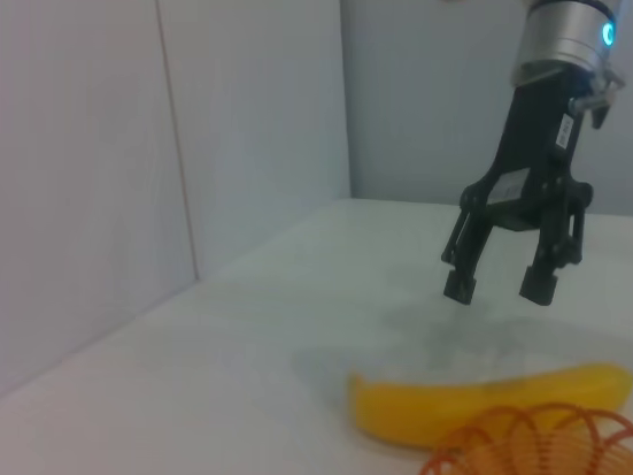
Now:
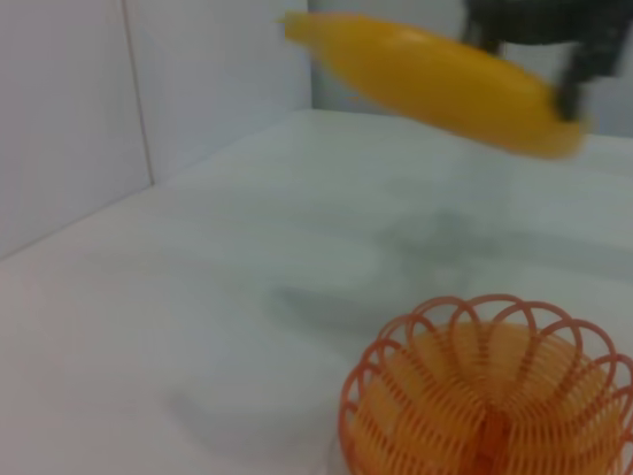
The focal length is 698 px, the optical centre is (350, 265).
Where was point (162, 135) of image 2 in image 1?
[206, 233]
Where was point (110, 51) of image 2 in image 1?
[158, 158]
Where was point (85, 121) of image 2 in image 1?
[134, 226]
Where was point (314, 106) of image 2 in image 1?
[351, 193]
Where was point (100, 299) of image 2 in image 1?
[148, 407]
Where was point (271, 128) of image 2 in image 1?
[310, 218]
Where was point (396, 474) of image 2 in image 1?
out of view
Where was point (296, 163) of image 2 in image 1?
[337, 254]
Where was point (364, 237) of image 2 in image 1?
[409, 332]
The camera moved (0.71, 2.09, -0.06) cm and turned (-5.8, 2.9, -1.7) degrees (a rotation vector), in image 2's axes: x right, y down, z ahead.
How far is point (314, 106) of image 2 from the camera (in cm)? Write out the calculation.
Match in image 1: (351, 193)
Lens distortion: small
Corrected for the turn = (351, 193) rotated by (5.8, -2.9, 1.7) degrees = (319, 120)
Disparity in y = 120 - 106 = 14 px
Pixels from centre = 120 - 265 = -145 px
Depth = (focal length × move down - pixels from centre × move ahead) / disparity = (698 × 2.09 - (-145) × (-0.06)) / 14 = (1458.82 - 8.7) / 14 = 1450.12 / 14 = 103.6 cm
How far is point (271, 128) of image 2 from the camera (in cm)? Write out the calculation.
Match in image 1: (310, 218)
Lens distortion: small
Corrected for the turn = (310, 218) rotated by (5.8, -2.9, 1.7) degrees = (276, 144)
Disparity in y = 144 - 128 = 16 px
Pixels from centre = 144 - 265 = -121 px
Depth = (focal length × move down - pixels from centre × move ahead) / disparity = (698 × 2.09 - (-121) × (-0.06)) / 16 = (1458.82 - 7.26) / 16 = 1451.56 / 16 = 90.7 cm
